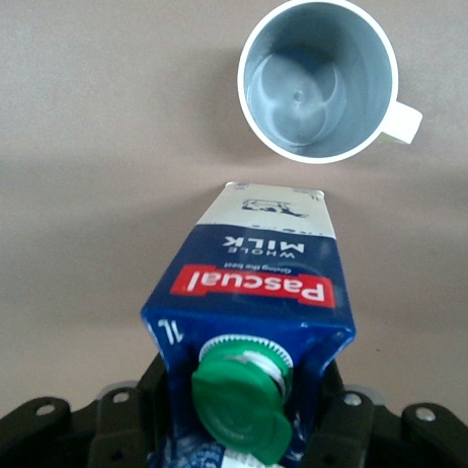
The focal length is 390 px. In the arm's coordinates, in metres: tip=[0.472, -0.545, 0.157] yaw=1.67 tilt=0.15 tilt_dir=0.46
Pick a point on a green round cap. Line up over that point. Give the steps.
Green round cap: at (238, 394)
Spot straight below the gripper: (246, 377)
Gap right in the image ≈ -0.001 m
Gap up in the image ≈ 0.026 m, after correcting for the viewing angle (in raw pixels, the point is below the landing spot)
Image right, in the arm's axes = (cos(yaw), sin(yaw)) = (cos(1.67), sin(1.67)) = (-0.099, 0.995)
Image up, in the arm's axes = (-sin(yaw), cos(yaw)) = (-0.995, -0.099)
Move = gap right × image right + gap up × image up = -0.001 × (-0.099, 0.995) + 0.026 × (-0.995, -0.099) = (-0.026, -0.004) m
Goal = tip + move = (0.472, -0.545) + (-0.026, -0.004) = (0.446, -0.549) m
Distance to move = √((-0.026)² + (-0.004)²) = 0.026 m
Lined up already (within 0.02 m)? 0.026 ≥ 0.02, so no
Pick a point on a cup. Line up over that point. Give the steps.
Cup: at (319, 75)
Spot straight below the gripper: (246, 377)
Gap right in the image ≈ 0.056 m
Gap up in the image ≈ 0.142 m
Image right, in the arm's axes = (cos(yaw), sin(yaw)) = (cos(1.67), sin(1.67)) = (-0.099, 0.995)
Image up, in the arm's axes = (-sin(yaw), cos(yaw)) = (-0.995, -0.099)
Move = gap right × image right + gap up × image up = 0.056 × (-0.099, 0.995) + 0.142 × (-0.995, -0.099) = (-0.147, 0.042) m
Goal = tip + move = (0.472, -0.545) + (-0.147, 0.042) = (0.325, -0.503) m
Distance to move = √((-0.147)² + 0.042²) = 0.153 m
Lined up already (within 0.02 m)? 0.153 ≥ 0.02, so no
